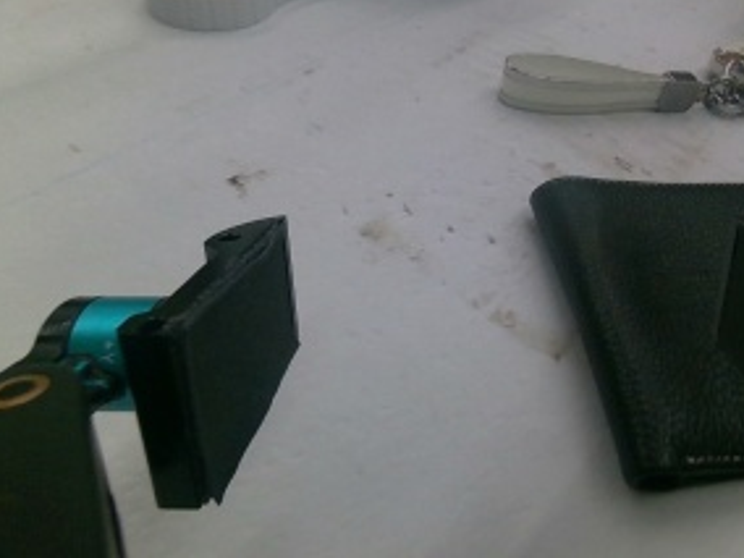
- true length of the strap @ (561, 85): 3.5 inches
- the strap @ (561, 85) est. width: 0.8 inches
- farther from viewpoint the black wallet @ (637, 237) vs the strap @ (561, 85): The strap
